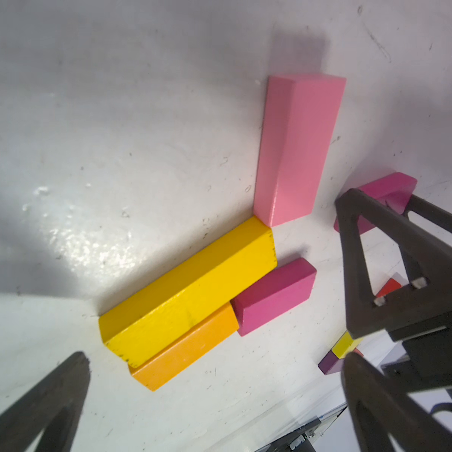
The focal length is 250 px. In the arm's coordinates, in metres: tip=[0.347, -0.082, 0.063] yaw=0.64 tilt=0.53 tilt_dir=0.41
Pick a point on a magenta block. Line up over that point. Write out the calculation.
Magenta block: pixel (393, 189)
Going straight down, the gripper lands at: (184, 303)
Gap right in the picture ≈ 0.156 m
Gap up in the picture ≈ 0.016 m
Picture right, in the arm's axes = (cos(yaw), sin(yaw)) = (cos(0.64), sin(0.64)) = (0.802, 0.597)
Picture up, in the arm's axes = (-sin(yaw), cos(yaw)) = (-0.597, 0.802)
Move = gap right × picture right + gap up × picture up = 0.156 × (0.802, 0.597) + 0.016 × (-0.597, 0.802) = (0.116, 0.106) m
Goal = tip + move = (0.347, -0.082) + (0.116, 0.106) = (0.463, 0.024) m
Distance to move = √(0.116² + 0.106²) = 0.157 m
Lined up before moving (within 0.02 m)? 0.157 ≥ 0.02, so no
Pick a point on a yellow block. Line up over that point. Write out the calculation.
Yellow block: pixel (150, 321)
Going straight down, the gripper lands at: (184, 303)
Gap right in the picture ≈ -0.017 m
Gap up in the picture ≈ -0.002 m
Picture right, in the arm's axes = (cos(yaw), sin(yaw)) = (cos(0.64), sin(0.64)) = (0.802, 0.597)
Picture up, in the arm's axes = (-sin(yaw), cos(yaw)) = (-0.597, 0.802)
Move = gap right × picture right + gap up × picture up = -0.017 × (0.802, 0.597) + (-0.002) × (-0.597, 0.802) = (-0.012, -0.012) m
Goal = tip + move = (0.347, -0.082) + (-0.012, -0.012) = (0.335, -0.094) m
Distance to move = √((-0.012)² + (-0.012)²) = 0.017 m
Lined up before moving (within 0.02 m)? 0.017 < 0.02, so yes
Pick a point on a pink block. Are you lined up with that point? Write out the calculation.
Pink block: pixel (305, 96)
Going straight down, the gripper lands at: (184, 303)
Gap right in the picture ≈ 0.054 m
Gap up in the picture ≈ 0.079 m
Picture right, in the arm's axes = (cos(yaw), sin(yaw)) = (cos(0.64), sin(0.64)) = (0.802, 0.597)
Picture up, in the arm's axes = (-sin(yaw), cos(yaw)) = (-0.597, 0.802)
Move = gap right × picture right + gap up × picture up = 0.054 × (0.802, 0.597) + 0.079 × (-0.597, 0.802) = (-0.004, 0.096) m
Goal = tip + move = (0.347, -0.082) + (-0.004, 0.096) = (0.343, 0.014) m
Distance to move = √((-0.004)² + 0.096²) = 0.096 m
Lined up (within 0.02 m)? 0.096 ≥ 0.02, so no
